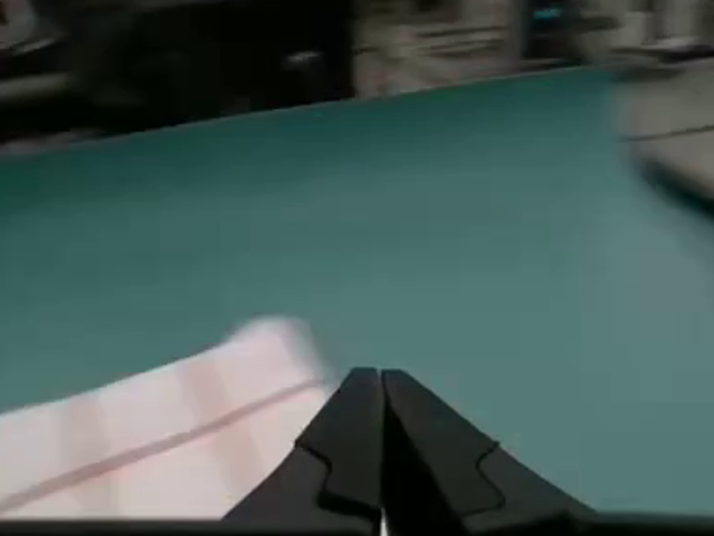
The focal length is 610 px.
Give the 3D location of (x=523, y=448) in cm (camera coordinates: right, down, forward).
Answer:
(7.1, 7.7, 26.4)

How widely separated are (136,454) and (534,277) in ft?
0.809

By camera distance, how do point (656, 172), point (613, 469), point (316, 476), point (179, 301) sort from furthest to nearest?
point (656, 172) → point (179, 301) → point (613, 469) → point (316, 476)

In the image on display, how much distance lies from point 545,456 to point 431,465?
0.690 ft

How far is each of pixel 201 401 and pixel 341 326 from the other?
8.8cm

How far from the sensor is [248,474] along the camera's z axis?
0.811 ft

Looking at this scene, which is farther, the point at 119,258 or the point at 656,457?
the point at 119,258

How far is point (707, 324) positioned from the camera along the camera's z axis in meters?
0.340

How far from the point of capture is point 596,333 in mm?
331

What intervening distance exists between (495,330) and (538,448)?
0.083 m

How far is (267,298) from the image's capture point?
14.26 inches

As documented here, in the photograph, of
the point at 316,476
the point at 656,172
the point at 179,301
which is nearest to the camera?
the point at 316,476

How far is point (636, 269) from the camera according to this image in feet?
1.266

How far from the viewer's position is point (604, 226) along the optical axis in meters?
0.430

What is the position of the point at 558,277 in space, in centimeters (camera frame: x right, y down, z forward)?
(12.0, 0.6, 37.7)

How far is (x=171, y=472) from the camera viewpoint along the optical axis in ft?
0.815

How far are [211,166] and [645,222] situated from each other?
342 millimetres

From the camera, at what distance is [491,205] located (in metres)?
0.455

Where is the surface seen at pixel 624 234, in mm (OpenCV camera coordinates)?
(178, -22, 422)

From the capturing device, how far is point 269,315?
34.8 centimetres

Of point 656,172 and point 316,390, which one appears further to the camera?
point 656,172

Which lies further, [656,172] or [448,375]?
[656,172]

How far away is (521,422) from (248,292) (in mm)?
174
